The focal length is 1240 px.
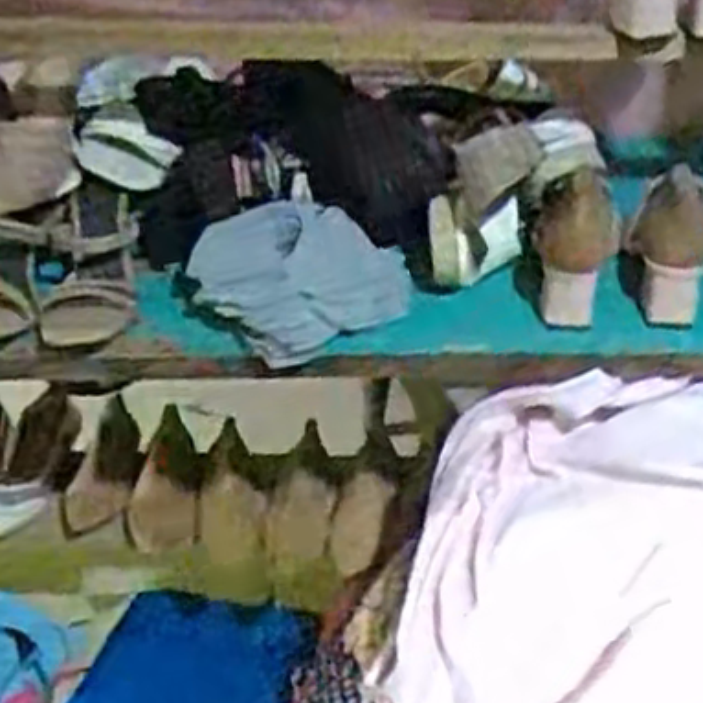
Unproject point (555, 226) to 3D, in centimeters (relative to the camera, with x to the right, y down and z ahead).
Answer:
(20.2, -12.3, 123.6)

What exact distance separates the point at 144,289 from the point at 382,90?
0.326 meters

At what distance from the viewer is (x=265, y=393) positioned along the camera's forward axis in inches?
71.21

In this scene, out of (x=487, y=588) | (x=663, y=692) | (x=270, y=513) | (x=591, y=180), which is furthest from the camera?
(x=270, y=513)

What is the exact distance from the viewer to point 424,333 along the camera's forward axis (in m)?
1.179

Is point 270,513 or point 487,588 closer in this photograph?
point 487,588

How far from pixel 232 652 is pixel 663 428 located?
65.3cm

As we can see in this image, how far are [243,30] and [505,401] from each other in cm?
42.9

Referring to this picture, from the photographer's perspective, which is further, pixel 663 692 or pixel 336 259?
pixel 336 259

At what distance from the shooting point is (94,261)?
118.9cm

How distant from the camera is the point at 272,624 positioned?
5.139 ft

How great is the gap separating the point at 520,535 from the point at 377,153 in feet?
1.543

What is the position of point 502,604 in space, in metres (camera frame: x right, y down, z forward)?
(0.136, 0.228, 1.104)

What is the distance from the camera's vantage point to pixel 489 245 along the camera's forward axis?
3.994 feet

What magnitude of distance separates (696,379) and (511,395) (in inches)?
6.95

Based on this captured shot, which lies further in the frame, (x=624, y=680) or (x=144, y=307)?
(x=144, y=307)

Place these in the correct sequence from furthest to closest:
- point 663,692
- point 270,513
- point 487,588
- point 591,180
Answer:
point 270,513, point 591,180, point 487,588, point 663,692

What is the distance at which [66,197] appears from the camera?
1.234 metres

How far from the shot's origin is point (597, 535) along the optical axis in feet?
3.494

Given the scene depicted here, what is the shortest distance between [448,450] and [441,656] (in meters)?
0.194

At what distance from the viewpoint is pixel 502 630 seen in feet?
3.555

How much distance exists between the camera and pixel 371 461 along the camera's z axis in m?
1.541

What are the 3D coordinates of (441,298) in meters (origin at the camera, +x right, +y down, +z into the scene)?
(0.087, -0.051, 1.209)
